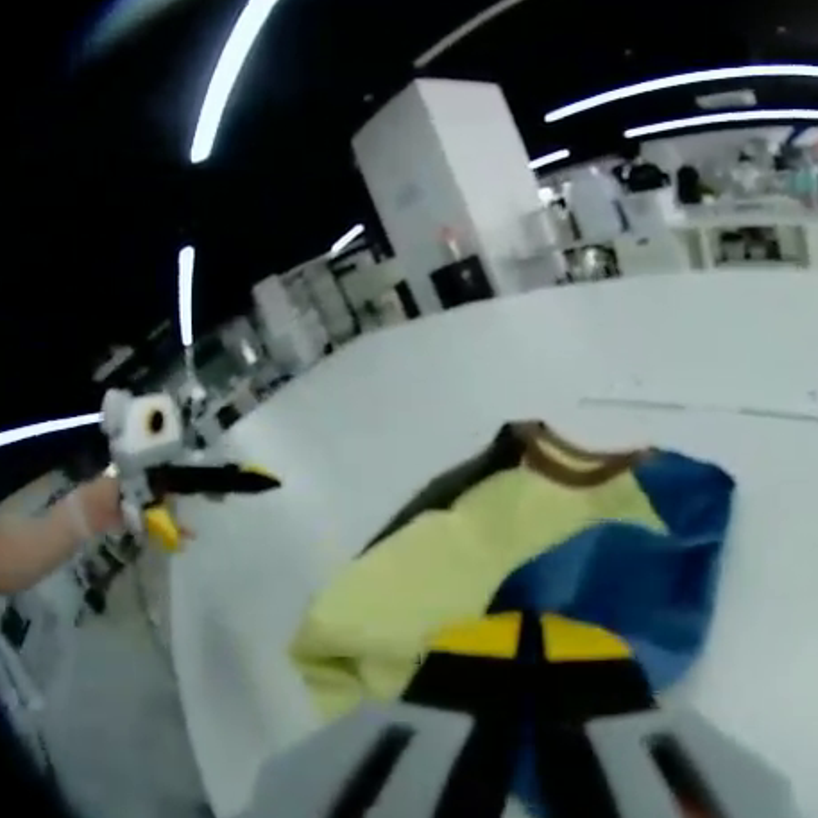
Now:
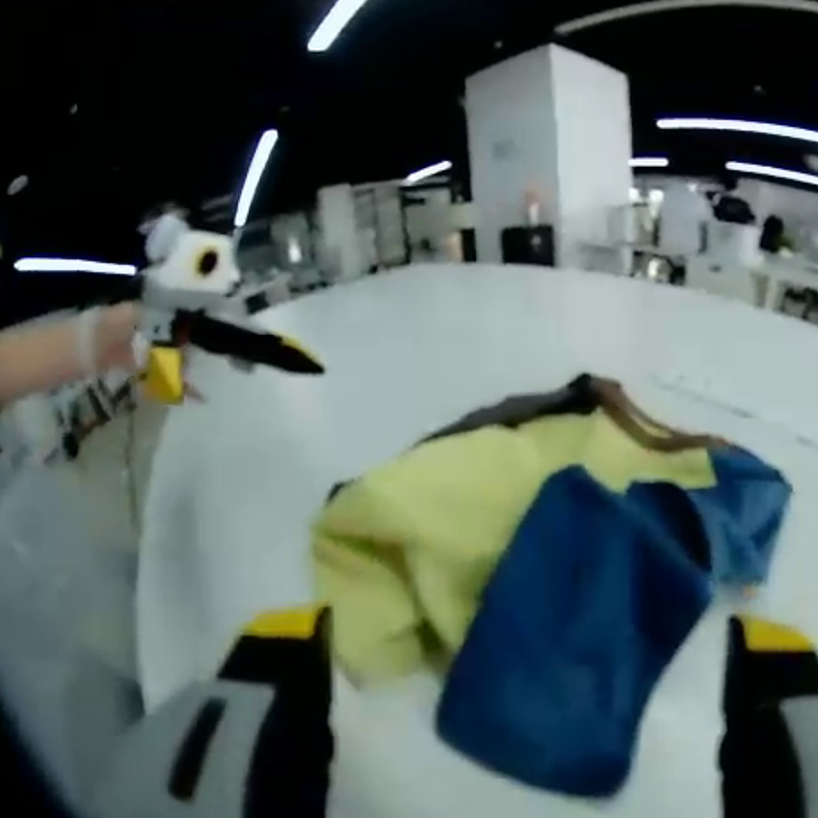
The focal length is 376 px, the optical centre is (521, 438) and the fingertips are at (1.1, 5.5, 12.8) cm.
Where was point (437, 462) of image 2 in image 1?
[378, 570]
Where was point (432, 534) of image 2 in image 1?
[381, 640]
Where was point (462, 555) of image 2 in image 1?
[407, 655]
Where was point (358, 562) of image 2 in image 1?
[337, 676]
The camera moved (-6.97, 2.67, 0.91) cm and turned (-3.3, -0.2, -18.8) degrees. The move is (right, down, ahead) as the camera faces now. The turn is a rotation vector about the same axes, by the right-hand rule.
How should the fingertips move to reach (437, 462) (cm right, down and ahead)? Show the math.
Match in image 1: (378, 570)
Lens distortion: too large to triangulate
Depth ~ 23.3 cm
Right of the camera = (x - centre x) * depth / focal length = (437 - 521) * 23.3 / 376 = -5.2 cm
Down from the camera = (y - centre y) * depth / focal length = (462 - 438) * 23.3 / 376 = 1.5 cm
Offset = (right, down, depth) - fingertips = (-5.2, 1.5, 23.3) - (1.1, 5.5, 12.8) = (-6.3, -4.0, 10.5) cm
Between the fingers? no
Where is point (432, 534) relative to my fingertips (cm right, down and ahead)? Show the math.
Match in image 1: (381, 640)
Lens distortion: too large to triangulate
Depth ~ 17.9 cm
Right of the camera ~ -4.4 cm
Down from the camera ~ 4.8 cm
Offset = (right, down, depth) - fingertips = (-4.4, 4.8, 17.9) - (1.1, 5.5, 12.8) = (-5.5, -0.7, 5.1) cm
Between the fingers? no
